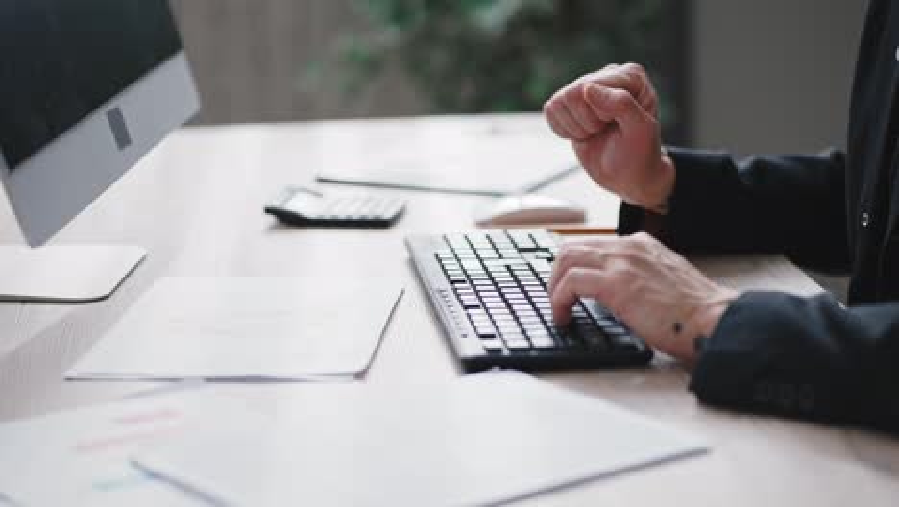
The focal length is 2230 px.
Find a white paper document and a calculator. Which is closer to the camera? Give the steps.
White paper document: at (244, 329), depth ≈ 175.2 cm
Calculator: at (335, 208), depth ≈ 214.9 cm
Comparison: 175.2 < 214.9
Answer: white paper document
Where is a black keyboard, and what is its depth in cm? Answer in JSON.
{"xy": [515, 304], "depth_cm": 174.5}
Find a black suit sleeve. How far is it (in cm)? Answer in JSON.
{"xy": [757, 208], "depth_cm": 202.1}
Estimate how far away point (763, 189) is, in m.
2.053
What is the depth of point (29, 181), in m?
1.794
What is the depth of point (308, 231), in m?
2.108
